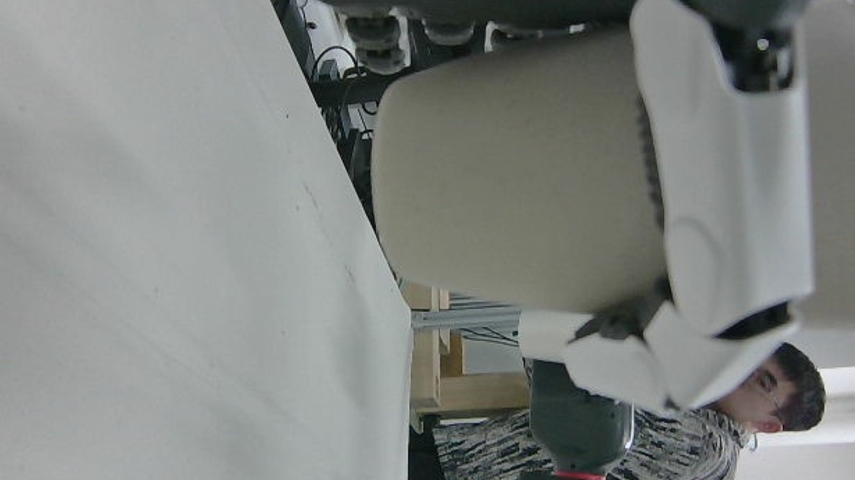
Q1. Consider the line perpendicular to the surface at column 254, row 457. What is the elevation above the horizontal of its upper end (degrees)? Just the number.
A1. 90

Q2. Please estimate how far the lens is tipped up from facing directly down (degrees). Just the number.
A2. 82

